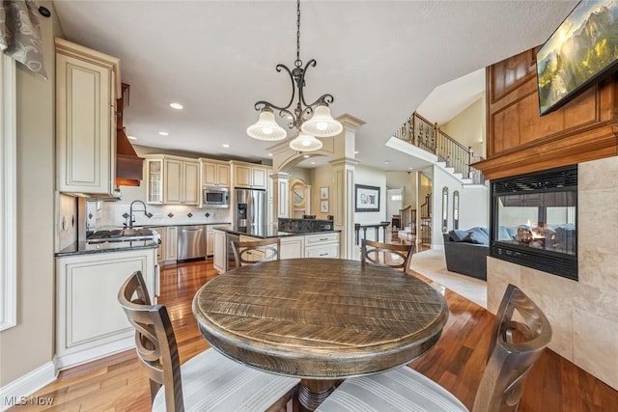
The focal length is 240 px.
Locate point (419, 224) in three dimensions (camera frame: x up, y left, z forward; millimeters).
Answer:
(-607, -3658, 8070)

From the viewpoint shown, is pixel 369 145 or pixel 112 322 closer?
pixel 112 322

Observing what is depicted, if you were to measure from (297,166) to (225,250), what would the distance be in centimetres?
412

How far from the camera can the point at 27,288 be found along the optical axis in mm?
1552

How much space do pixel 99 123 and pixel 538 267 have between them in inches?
154

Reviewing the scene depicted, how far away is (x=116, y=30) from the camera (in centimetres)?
181

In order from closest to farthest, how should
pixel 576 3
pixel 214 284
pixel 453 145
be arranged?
1. pixel 214 284
2. pixel 576 3
3. pixel 453 145

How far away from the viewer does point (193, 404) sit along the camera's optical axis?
86 cm

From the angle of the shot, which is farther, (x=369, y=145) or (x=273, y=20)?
(x=369, y=145)

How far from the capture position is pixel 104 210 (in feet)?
15.7

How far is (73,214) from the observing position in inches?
97.8

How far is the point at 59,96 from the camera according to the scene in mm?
1764

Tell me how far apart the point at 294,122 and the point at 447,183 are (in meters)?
6.72

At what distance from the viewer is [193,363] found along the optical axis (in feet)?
3.58

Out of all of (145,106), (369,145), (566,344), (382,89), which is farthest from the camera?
(369,145)

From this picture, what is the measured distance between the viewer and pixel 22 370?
4.97ft

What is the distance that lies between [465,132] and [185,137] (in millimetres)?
8880

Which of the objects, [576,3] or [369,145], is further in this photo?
[369,145]

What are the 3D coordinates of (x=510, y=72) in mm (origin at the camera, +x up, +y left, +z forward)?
(1319, -1992, 2414)

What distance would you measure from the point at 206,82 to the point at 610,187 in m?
3.46

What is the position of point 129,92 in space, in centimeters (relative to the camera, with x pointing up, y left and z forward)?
(129, 203, 276)

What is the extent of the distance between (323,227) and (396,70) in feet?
8.28

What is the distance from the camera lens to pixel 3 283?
1431 millimetres
